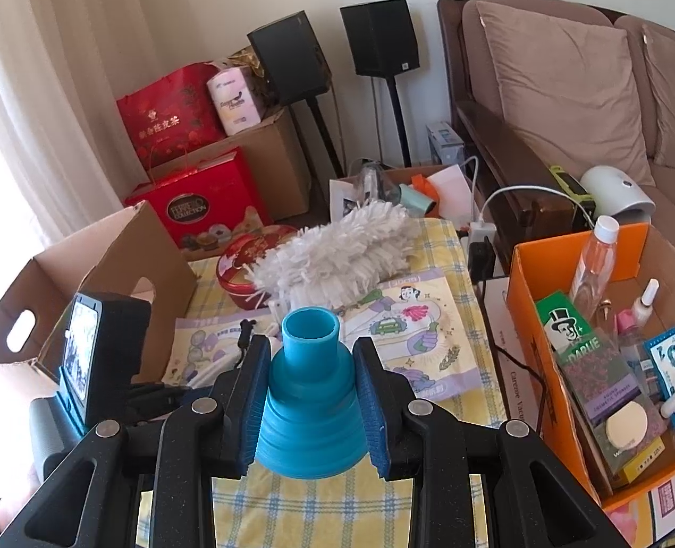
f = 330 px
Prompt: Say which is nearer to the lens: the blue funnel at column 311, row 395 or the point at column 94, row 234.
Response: The blue funnel at column 311, row 395.

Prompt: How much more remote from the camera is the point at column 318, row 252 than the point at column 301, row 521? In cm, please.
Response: 11.9 centimeters.

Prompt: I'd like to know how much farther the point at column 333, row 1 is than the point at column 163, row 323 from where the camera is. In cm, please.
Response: 41.5 centimeters.

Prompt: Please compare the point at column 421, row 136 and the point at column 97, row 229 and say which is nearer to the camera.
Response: The point at column 97, row 229.

